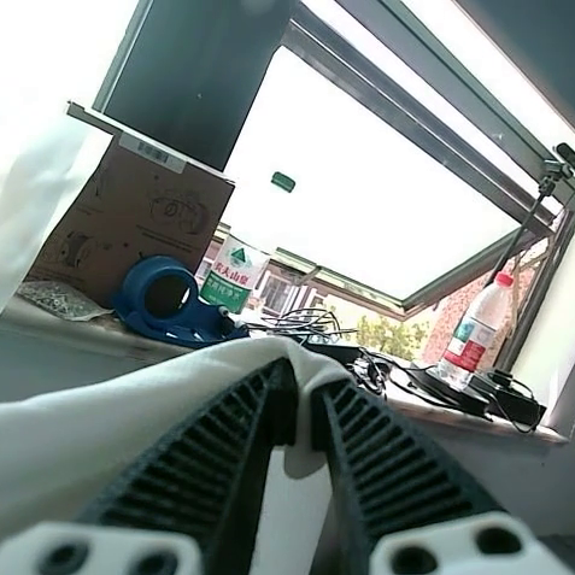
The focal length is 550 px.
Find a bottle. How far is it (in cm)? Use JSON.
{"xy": [485, 316], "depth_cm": 118.0}
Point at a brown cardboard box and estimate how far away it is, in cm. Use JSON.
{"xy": [152, 201], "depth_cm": 62.7}
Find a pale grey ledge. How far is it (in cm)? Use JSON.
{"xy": [104, 336], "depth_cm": 58.0}
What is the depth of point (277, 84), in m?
0.924
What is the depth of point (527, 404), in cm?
122.5
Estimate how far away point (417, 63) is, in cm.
96.0
